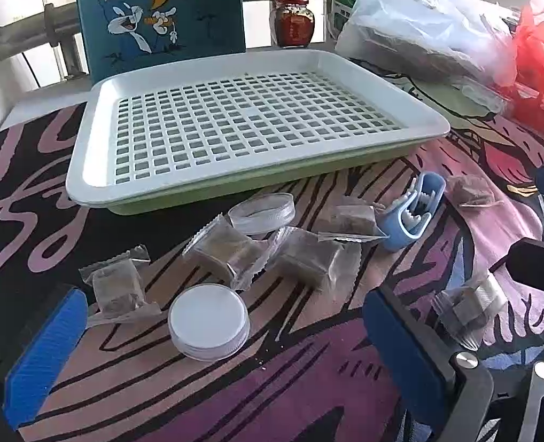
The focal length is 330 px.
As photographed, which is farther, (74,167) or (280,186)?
(280,186)

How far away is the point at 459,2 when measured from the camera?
379 mm

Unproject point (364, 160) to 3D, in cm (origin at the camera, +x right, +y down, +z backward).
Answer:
(7.5, -4.7, -25.3)

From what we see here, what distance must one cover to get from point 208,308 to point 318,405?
70 millimetres

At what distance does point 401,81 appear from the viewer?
1.390 ft

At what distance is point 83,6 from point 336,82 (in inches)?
14.49

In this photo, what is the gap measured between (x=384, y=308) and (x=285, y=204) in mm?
112

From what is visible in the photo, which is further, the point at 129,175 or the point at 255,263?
the point at 129,175

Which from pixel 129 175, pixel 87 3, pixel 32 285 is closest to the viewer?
pixel 32 285

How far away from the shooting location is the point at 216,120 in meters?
0.296

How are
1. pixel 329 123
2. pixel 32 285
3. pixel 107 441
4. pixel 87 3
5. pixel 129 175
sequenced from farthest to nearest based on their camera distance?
1. pixel 87 3
2. pixel 329 123
3. pixel 129 175
4. pixel 32 285
5. pixel 107 441

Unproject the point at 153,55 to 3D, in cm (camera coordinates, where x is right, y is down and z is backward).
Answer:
(-17.5, -25.2, -43.1)

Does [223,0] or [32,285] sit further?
[223,0]

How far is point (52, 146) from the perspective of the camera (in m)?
0.281

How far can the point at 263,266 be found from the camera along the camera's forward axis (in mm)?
165

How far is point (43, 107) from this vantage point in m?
0.367

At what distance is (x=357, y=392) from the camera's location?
13.4 centimetres

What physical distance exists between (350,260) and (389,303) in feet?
0.222

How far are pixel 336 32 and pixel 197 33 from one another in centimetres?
30.0

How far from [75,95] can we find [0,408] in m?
0.478

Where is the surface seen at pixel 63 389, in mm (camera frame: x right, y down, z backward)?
(-97, 86, -121)

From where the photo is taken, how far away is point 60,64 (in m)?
0.739

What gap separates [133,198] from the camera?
178 millimetres
